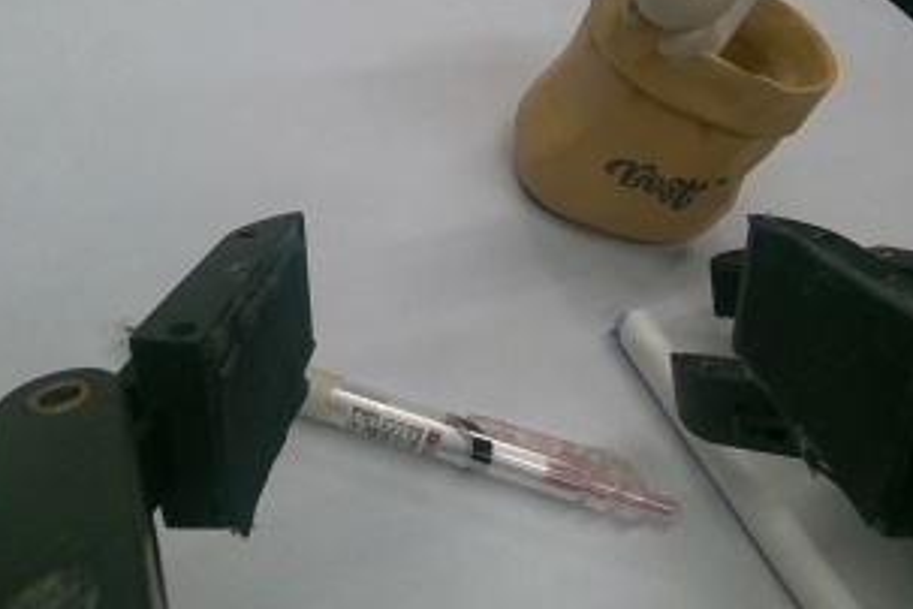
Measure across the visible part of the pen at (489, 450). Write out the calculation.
Real span ≈ 1.4 cm
Endpoints: (483, 471), (499, 419)
Apparent span = sqrt((499 - 483)^2 + (471 - 419)^2) = 54 px
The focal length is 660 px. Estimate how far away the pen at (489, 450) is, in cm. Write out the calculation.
Depth = focal length * real span / apparent span = 660 * 1.4 / 54 = 17.1 cm
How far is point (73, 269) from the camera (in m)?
0.170
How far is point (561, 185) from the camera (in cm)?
22.4
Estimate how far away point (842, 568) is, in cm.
18.4
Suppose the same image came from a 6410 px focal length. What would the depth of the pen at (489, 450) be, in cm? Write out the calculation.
Depth = focal length * real span / apparent span = 6410 * 1.4 / 54 = 166.2 cm
